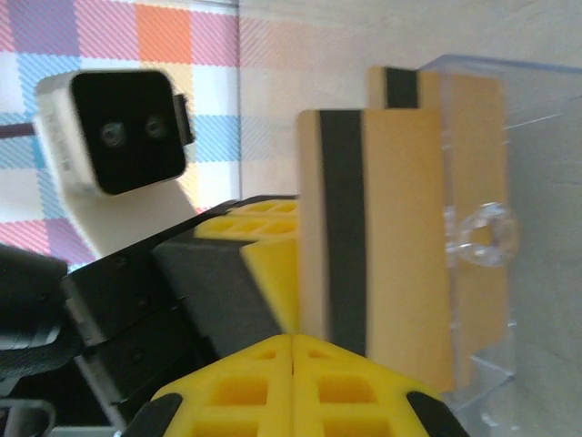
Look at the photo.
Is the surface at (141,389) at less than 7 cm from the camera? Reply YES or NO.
NO
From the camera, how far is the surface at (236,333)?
11.4 cm
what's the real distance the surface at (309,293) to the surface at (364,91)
24.4 cm
